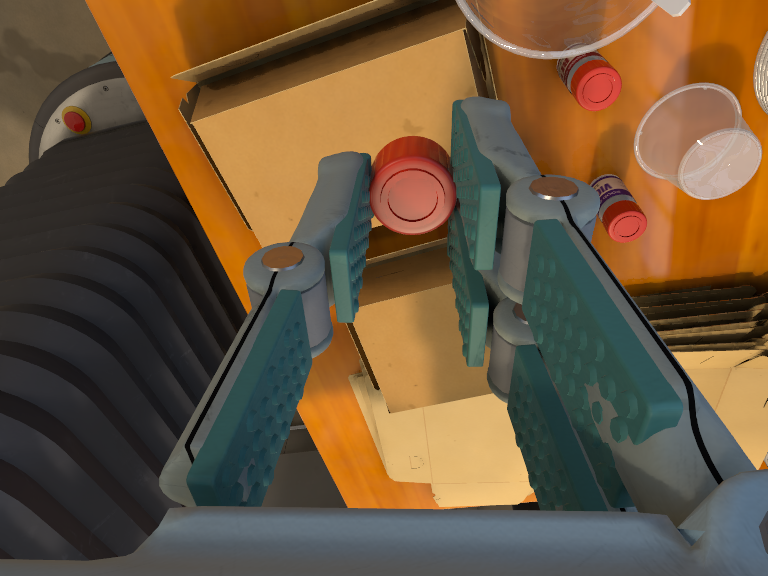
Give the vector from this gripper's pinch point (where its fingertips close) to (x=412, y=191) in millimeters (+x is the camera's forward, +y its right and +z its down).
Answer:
(4, 1, -7)

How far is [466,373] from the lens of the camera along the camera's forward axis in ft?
1.24

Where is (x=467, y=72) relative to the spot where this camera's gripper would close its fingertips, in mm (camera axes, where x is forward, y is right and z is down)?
(140, 36, -91)

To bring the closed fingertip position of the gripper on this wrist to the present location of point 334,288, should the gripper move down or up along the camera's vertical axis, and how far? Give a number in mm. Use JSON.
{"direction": "down", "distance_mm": 18}

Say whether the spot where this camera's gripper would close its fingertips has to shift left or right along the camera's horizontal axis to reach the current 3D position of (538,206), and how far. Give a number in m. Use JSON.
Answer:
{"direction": "right", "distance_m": 0.018}

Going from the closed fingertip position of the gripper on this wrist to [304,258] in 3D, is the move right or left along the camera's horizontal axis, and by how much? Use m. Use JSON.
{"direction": "left", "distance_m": 0.021}

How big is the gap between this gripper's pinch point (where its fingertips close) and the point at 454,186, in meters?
0.01

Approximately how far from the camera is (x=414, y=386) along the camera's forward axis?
38.9 centimetres

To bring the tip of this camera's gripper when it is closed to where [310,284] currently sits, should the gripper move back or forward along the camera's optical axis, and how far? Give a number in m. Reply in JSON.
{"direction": "back", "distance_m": 0.035}

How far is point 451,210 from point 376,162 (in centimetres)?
2.3

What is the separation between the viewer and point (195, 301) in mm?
648

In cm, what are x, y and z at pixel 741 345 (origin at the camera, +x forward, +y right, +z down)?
(39.1, 26.3, 4.2)

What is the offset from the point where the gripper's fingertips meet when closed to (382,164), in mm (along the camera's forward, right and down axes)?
(2, -7, -13)

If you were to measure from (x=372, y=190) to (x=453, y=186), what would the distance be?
2.0 cm

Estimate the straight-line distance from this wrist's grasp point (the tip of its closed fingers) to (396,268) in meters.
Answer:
0.26

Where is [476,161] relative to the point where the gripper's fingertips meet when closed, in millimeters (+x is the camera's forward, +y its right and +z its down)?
(-30, 11, -6)

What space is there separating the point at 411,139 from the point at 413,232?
2.4cm

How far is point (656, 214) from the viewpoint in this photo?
0.37 m

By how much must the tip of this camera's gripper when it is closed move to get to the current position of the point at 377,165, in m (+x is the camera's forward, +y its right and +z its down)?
(0.005, -0.008, -0.013)

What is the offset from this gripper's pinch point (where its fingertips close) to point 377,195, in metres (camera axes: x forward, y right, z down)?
(0.005, -0.008, -0.006)
